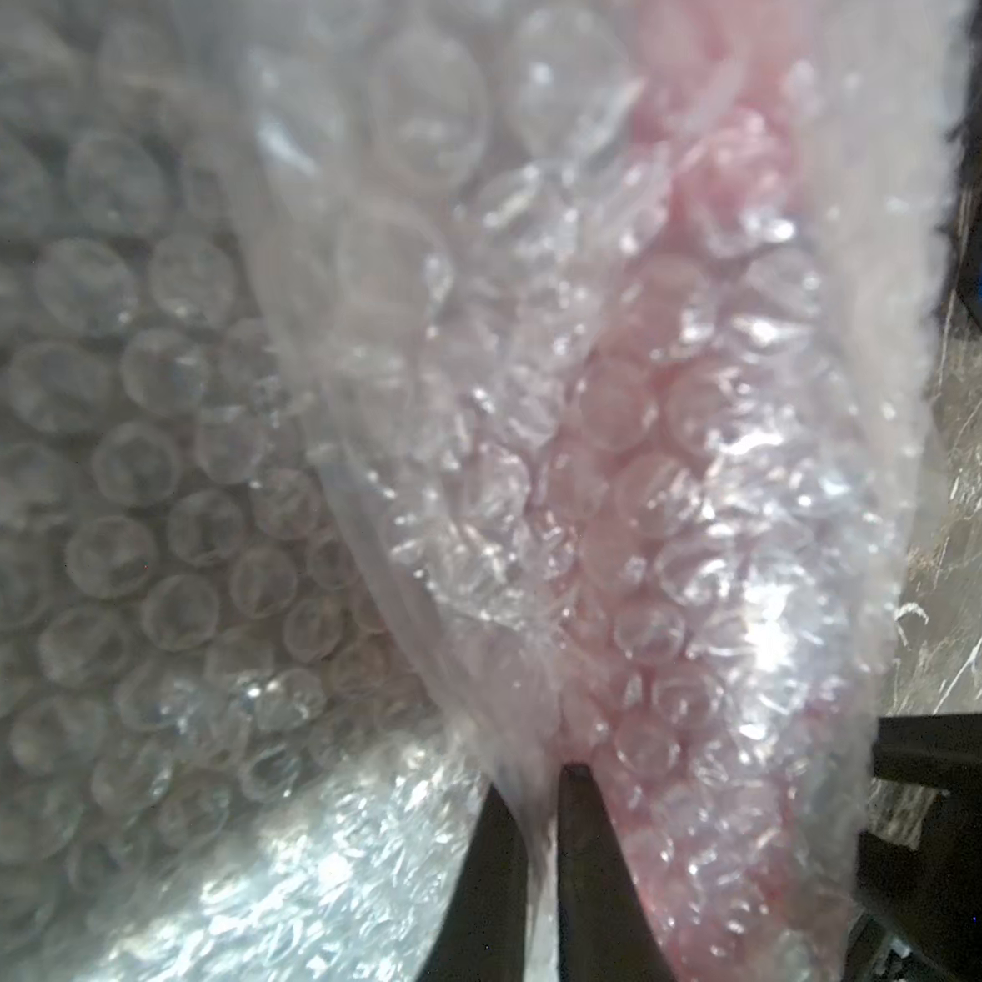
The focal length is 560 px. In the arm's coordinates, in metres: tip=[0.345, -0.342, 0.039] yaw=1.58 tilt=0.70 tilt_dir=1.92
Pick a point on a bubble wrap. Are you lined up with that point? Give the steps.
Bubble wrap: pixel (106, 758)
Where the gripper would land if it went straight down: (469, 725)
Gap right in the picture ≈ -0.055 m
Gap up in the picture ≈ 0.020 m (measured in the arm's xy plane; from this camera angle, the point appears below the landing spot)
Picture right, in the arm's axes = (cos(yaw), sin(yaw)) = (cos(1.58), sin(1.58)) = (-0.009, 1.000)
Picture up, in the arm's axes = (-sin(yaw), cos(yaw)) = (-1.000, -0.009)
Move = gap right × picture right + gap up × picture up = -0.055 × (-0.009, 1.000) + 0.020 × (-1.000, -0.009) = (-0.020, -0.055) m
New position = tip + move = (0.345, -0.342) + (-0.020, -0.055) = (0.325, -0.397) m
Length of the move = √((-0.020)² + (-0.055)²) = 0.059 m
Lined up (within 0.02 m)? 0.059 ≥ 0.02, so no
